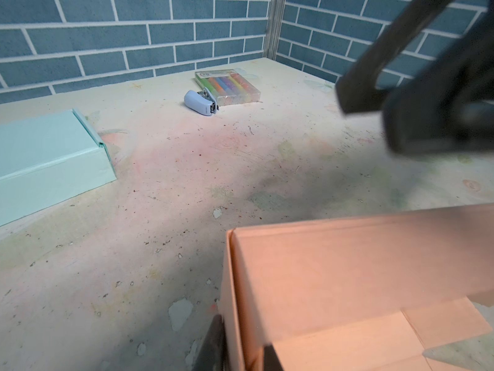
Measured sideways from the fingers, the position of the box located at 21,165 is 7.9 in to the left.
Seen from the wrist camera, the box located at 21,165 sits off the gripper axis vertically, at 1.2 in up.
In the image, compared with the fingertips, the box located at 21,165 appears higher.
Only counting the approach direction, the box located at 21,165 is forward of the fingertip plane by 5.2 in.
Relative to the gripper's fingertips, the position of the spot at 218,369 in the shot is lower.
